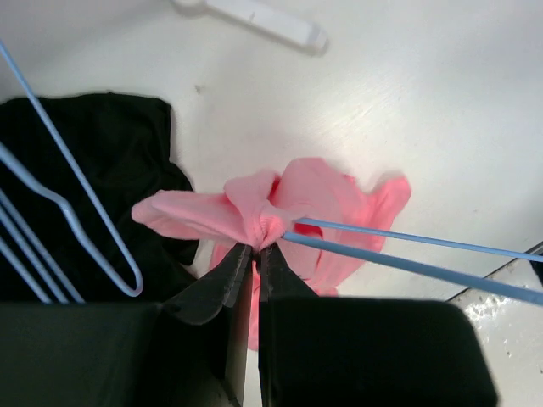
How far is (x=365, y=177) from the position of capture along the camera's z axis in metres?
0.465

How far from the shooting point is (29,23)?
43.0 centimetres

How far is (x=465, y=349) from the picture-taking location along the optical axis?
31 millimetres

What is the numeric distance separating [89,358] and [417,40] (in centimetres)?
53.6

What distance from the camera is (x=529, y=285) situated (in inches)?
19.07

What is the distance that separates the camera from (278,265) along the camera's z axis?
109mm

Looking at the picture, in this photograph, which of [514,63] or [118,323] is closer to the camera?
[118,323]

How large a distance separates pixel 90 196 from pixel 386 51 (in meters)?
0.447

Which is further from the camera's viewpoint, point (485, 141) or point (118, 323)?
point (485, 141)

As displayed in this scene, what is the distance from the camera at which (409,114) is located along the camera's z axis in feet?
1.510

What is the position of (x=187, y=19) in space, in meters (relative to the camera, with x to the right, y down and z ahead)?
(-0.107, -0.252, 0.438)

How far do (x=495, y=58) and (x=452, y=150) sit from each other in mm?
140

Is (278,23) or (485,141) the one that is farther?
(485,141)

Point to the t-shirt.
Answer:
(305,191)

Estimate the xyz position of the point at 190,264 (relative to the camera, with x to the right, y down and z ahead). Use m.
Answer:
(-0.108, 0.077, 0.459)

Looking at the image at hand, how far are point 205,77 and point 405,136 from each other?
28.6 centimetres

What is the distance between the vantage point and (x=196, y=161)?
454 mm

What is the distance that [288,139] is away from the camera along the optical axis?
456mm
